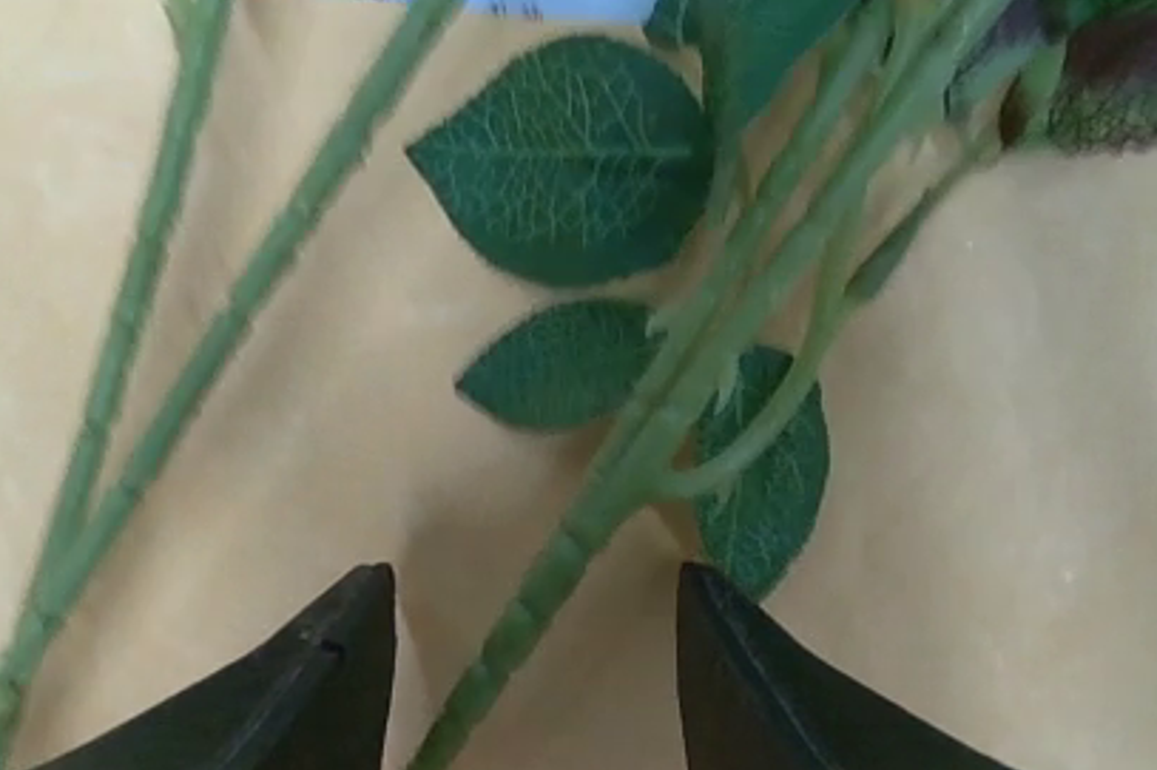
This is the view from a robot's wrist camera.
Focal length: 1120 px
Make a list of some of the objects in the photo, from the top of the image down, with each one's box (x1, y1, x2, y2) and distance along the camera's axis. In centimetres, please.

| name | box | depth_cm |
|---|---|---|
| green artificial flower stem | [947, 40, 1043, 119] | 12.8 |
| green artificial flower stem | [648, 57, 952, 500] | 11.7 |
| green artificial flower stem | [657, 128, 998, 500] | 13.8 |

